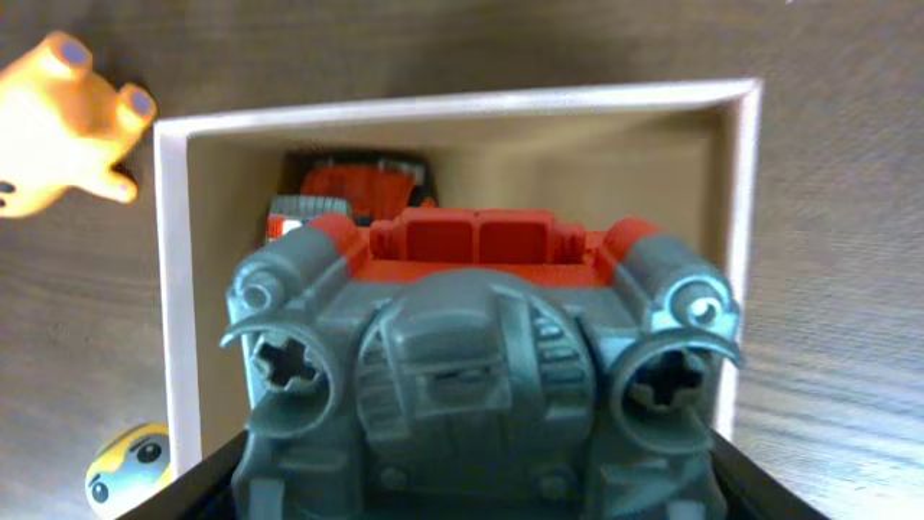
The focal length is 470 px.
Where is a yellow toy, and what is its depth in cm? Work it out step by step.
Position in the image: (75, 123)
Opposite edges: (77, 41), (77, 187)
Span in pixels = 187 - 41 = 146 px
Physical span ~ 9.1 cm
Depth = focal length * physical span / span in pixels = 470 * 9.1 / 146 = 29.3 cm
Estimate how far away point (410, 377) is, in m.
0.068
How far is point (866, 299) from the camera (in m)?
0.179
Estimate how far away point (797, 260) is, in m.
0.186
